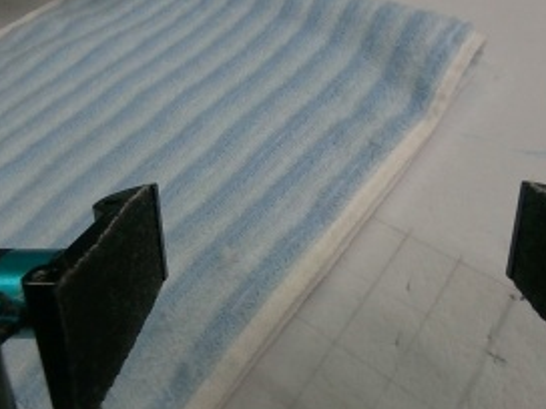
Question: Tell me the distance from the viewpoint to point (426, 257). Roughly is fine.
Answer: approx. 6 inches

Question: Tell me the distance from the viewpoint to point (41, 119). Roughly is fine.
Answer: approx. 9 inches

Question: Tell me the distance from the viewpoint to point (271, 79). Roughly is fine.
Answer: approx. 9 inches

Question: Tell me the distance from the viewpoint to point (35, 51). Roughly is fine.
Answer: approx. 11 inches

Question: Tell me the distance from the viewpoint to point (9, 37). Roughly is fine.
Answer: approx. 11 inches

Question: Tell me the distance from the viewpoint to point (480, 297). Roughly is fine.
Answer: approx. 6 inches

